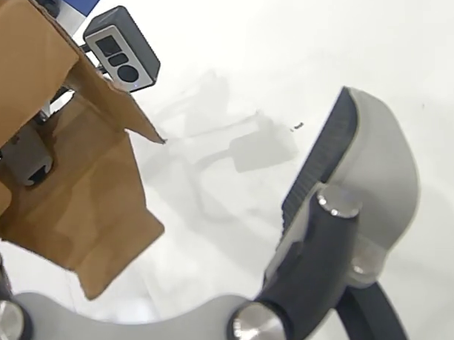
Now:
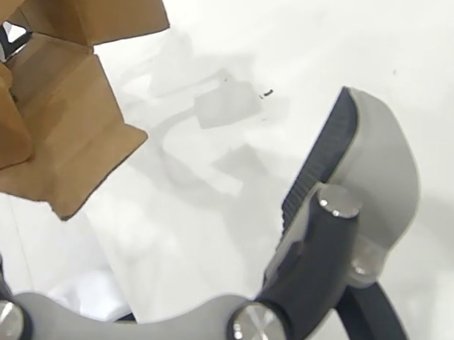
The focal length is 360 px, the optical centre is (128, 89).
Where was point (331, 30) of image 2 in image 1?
[360, 70]
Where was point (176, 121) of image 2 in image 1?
[212, 161]
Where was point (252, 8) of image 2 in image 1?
[282, 47]
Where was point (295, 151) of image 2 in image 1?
hidden
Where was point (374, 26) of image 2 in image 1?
[403, 66]
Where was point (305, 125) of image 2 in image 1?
hidden
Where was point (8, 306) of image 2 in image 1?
on the gripper
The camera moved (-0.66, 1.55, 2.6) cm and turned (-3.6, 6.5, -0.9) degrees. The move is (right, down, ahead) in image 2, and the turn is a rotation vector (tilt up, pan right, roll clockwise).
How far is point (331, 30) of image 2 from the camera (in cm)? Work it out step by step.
In image 1: (360, 70)
Lens distortion: small
Corrected for the turn = (360, 70) rotated by (3.6, -6.5, 0.9) degrees = (307, 52)
Disparity in x = 307 − 331 = -24 px
Pixels from centre = 307 − 128 = 179 px
Depth = (focal length × move right − pixels from centre × move ahead) ÷ disparity = (360 × (-0.66) − 179 × 2.6) ÷ (-24) = (-237.6 − 465.4) ÷ (-24) = -703 ÷ (-24) = 29.3 cm
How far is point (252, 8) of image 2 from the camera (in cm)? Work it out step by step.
In image 1: (282, 47)
Lens distortion: small
Corrected for the turn = (282, 47) rotated by (3.6, -6.5, 0.9) degrees = (238, 28)
Disparity in y = 28 − 8 = 20 px
Pixels from centre = 28 − 89 = -61 px
Depth = (focal length × move down − pixels from centre × move ahead) ÷ disparity = (360 × 1.55 − (-61) × 2.6) ÷ 20 = (558 − (-158.6)) ÷ 20 = 716.6 ÷ 20 = 35.8 cm
